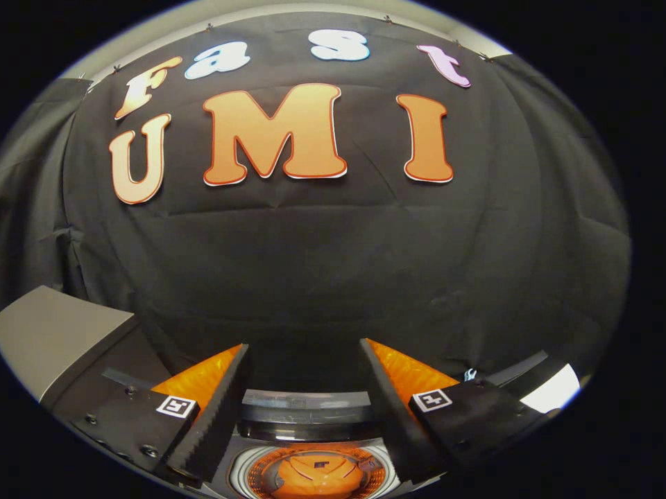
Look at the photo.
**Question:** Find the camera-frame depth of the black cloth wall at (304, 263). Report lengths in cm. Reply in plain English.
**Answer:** 58.0 cm, roughly.

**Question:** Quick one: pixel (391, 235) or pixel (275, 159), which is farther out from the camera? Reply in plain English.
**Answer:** It would be pixel (391, 235).

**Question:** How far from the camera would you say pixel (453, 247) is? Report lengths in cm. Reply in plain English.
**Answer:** It's roughly 60.5 cm from the lens.

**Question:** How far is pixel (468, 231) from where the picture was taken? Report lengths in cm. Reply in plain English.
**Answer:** I'd estimate 59.5 cm.

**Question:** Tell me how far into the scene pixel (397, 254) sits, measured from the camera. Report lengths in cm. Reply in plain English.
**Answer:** It's roughly 59.4 cm from the lens.

